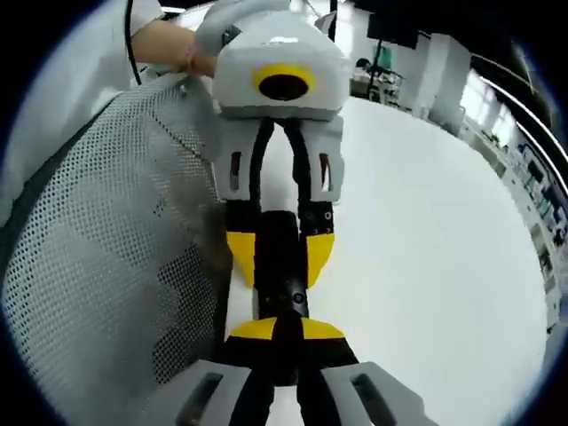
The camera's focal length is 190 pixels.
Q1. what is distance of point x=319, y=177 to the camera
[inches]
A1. Point x=319, y=177 sits about 5.1 in away.

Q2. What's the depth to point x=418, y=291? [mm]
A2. It's about 155 mm away.

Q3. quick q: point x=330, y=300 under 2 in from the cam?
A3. no

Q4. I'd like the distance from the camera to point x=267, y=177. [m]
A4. That's 0.233 m.

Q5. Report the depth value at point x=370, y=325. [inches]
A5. It's roughly 5.4 in from the lens.

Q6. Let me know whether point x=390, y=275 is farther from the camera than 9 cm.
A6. yes

